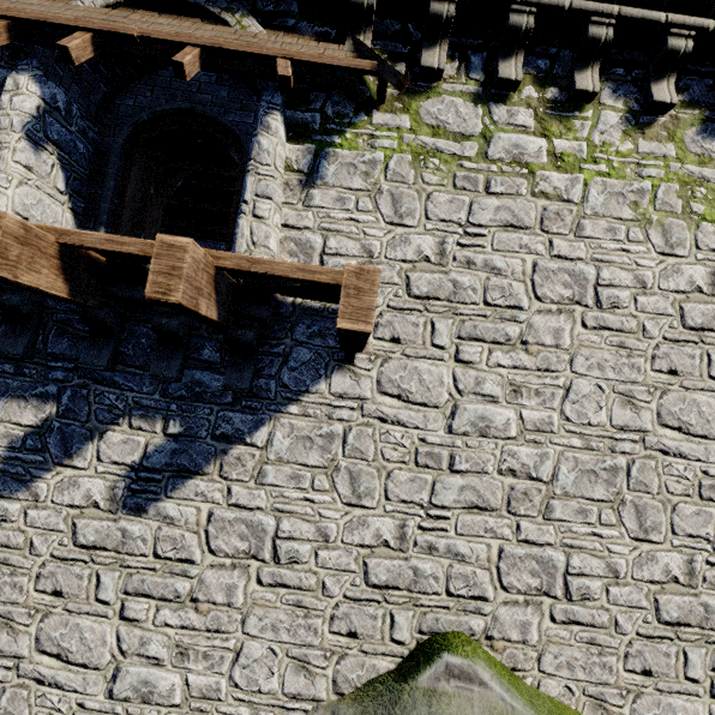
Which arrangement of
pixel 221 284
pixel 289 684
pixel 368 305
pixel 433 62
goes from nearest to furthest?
pixel 368 305, pixel 221 284, pixel 289 684, pixel 433 62

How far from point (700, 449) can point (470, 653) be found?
3719 mm

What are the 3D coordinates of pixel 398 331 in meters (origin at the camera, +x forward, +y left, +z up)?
(4.84, -0.51, 0.32)

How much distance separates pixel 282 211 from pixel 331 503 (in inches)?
146

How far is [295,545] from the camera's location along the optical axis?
4.60 m

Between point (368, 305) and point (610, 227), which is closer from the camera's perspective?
point (368, 305)

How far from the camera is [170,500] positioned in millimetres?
4594

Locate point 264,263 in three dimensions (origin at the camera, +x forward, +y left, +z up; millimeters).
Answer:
(3564, 872, 878)

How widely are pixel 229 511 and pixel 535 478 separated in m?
3.75

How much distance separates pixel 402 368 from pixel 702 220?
437 cm

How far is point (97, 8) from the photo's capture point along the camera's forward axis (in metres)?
4.92

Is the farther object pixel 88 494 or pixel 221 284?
pixel 88 494

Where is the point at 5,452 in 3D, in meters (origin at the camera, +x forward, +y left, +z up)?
(4.58, 4.29, -1.16)

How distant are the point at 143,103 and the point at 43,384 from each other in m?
4.62

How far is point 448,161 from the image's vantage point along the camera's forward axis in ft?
16.5

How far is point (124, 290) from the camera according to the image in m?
4.31

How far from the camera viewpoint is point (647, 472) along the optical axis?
4.80m

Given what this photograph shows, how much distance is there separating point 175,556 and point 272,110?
561 centimetres

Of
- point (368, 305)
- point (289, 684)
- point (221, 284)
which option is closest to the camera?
point (368, 305)

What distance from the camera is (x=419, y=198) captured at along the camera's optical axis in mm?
4988

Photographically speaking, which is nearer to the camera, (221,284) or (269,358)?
(221,284)

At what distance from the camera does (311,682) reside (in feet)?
14.7

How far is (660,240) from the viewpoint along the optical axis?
5.04 m
